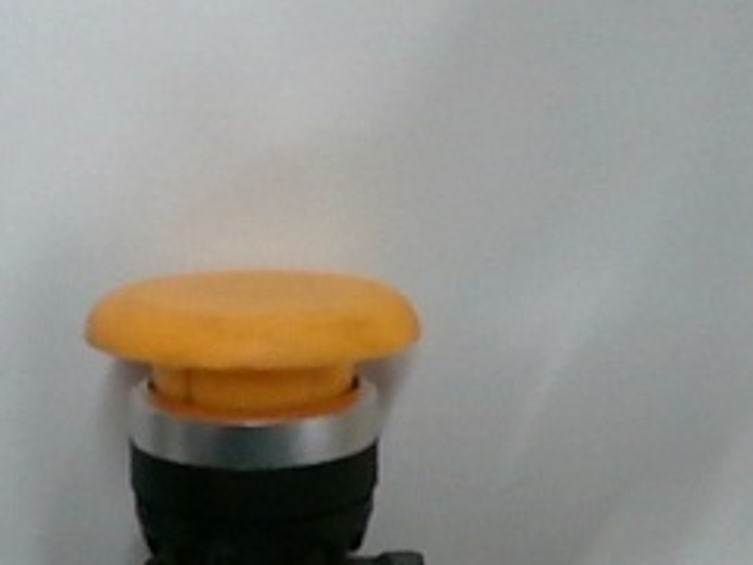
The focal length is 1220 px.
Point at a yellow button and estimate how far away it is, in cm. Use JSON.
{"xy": [243, 346], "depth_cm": 14.1}
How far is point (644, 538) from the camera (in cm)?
17.6
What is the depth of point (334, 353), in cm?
14.3
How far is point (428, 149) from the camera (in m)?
0.165
